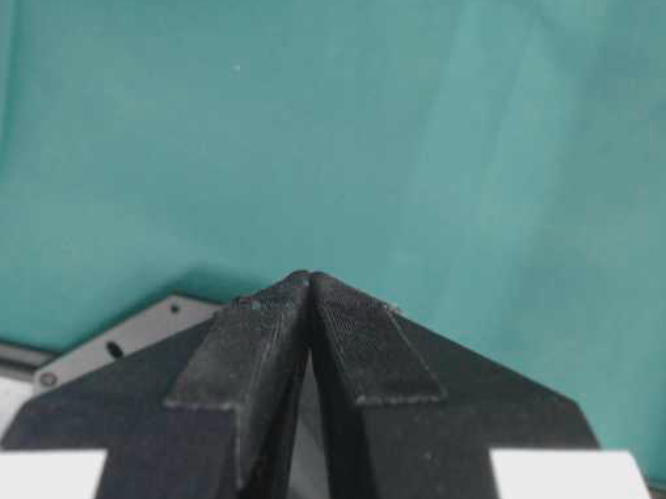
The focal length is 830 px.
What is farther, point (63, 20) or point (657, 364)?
point (657, 364)

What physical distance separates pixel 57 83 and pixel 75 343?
0.471ft

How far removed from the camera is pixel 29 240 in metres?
0.439

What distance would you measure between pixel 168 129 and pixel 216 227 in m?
0.058

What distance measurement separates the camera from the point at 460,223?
1.486 feet

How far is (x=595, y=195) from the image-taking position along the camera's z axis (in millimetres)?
453

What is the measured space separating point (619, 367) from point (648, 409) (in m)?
0.035

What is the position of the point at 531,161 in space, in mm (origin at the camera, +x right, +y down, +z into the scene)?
(105, -46, 445)

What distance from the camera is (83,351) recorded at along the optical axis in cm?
44.1

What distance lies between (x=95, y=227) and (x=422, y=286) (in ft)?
0.592

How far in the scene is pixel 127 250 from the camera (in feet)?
1.459

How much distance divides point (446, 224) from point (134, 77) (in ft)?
0.591

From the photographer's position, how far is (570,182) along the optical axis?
450 mm

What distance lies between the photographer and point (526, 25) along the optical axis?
0.423 metres

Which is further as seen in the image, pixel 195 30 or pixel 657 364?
pixel 657 364

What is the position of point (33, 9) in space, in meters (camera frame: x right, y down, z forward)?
(-0.146, -0.117, 0.403)

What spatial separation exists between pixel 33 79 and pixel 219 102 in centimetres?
9.4

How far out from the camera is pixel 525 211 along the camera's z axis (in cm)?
45.3

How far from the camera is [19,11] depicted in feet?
1.321

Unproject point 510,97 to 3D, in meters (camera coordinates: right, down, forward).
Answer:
(0.091, -0.078, 0.434)
